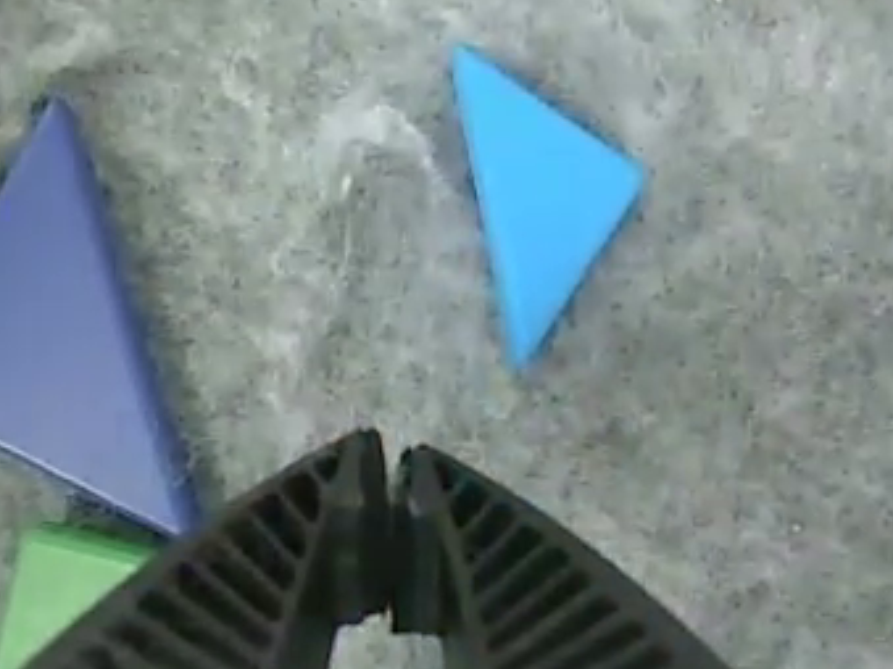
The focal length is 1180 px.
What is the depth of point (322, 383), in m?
0.178
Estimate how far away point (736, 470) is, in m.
0.182
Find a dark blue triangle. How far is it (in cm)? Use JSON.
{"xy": [43, 338], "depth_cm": 16.8}
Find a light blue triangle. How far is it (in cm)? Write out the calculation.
Position in the image: (536, 190)
Edges: (478, 207), (641, 175)
Apparent span = √((641 - 478)² + (207 - 175)²) = 166 px
Actual span ≈ 2.5 cm
Distance = focal length · actual span / apparent span = 1180 · 2.5 / 166 = 17.8 cm
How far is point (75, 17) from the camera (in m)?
0.180
